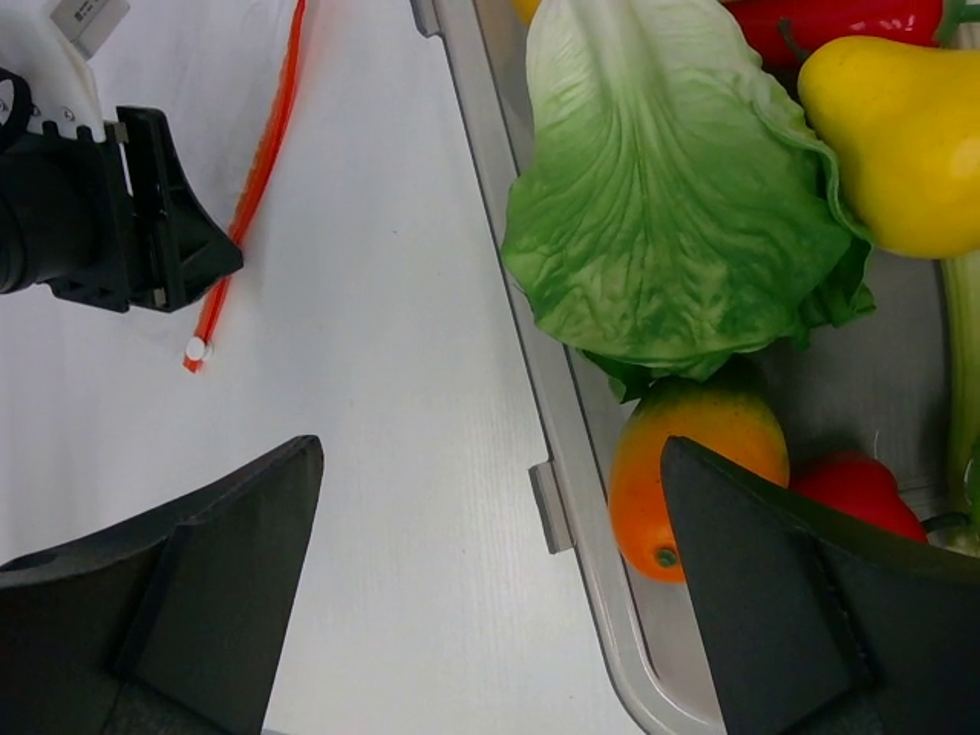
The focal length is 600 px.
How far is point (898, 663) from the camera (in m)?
0.06
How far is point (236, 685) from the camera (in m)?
0.10
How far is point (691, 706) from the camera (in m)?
0.22
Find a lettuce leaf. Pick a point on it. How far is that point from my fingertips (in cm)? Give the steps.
Where the fingertips would meet: at (489, 452), depth ≈ 14.9 cm
Lettuce leaf: at (682, 233), depth ≈ 20.0 cm
Forward = object depth − fingertip depth = 20.0 − 14.9 = 5.1 cm
Right of the fingertips ≈ 6.4 cm
Down from the fingertips ≈ -6.6 cm
Total distance = √(forward² + right² + down²) = √(5.1² + 6.4² + (-6.6)²) = 10.5 cm
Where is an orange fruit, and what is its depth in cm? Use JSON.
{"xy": [723, 412], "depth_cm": 20.8}
